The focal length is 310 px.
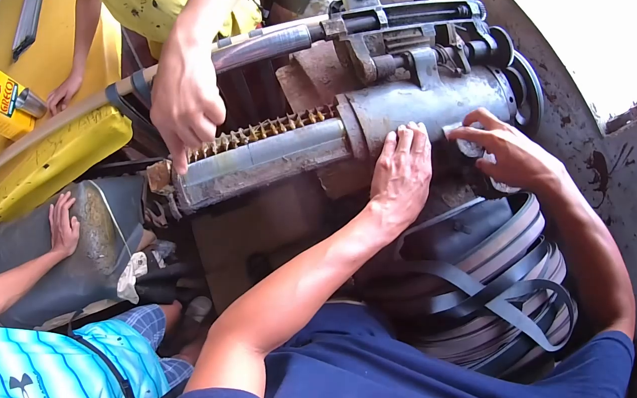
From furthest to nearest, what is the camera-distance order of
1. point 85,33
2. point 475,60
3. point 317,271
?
point 85,33, point 475,60, point 317,271

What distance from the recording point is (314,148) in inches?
17.10

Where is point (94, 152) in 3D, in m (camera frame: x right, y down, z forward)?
(-0.663, -0.142, 0.737)

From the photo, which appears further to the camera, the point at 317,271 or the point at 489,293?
the point at 489,293

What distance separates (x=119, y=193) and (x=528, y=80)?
3.654 ft

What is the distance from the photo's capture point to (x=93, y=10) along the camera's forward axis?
60.7 cm

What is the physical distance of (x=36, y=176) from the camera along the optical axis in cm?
66.0

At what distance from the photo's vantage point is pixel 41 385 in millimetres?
275

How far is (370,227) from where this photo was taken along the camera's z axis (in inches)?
13.82

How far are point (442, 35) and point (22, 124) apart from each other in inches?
48.26

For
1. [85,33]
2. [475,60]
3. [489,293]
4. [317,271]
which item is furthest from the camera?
[85,33]

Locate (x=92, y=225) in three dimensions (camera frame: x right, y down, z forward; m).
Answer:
(-0.582, 0.069, 0.646)

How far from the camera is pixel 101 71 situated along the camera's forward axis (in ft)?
2.30

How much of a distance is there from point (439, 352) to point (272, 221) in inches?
36.66

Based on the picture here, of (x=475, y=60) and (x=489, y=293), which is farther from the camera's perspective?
(x=489, y=293)

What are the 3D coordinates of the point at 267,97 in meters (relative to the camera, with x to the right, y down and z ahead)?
(-0.165, -0.339, 0.981)

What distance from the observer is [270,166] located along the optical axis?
42.8 cm

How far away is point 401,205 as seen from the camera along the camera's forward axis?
1.199 feet

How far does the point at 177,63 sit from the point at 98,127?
0.58m

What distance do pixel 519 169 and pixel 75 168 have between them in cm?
109.0

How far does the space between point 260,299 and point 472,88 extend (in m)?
0.45

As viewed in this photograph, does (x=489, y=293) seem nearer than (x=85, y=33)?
Yes

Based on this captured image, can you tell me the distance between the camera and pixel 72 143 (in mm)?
664
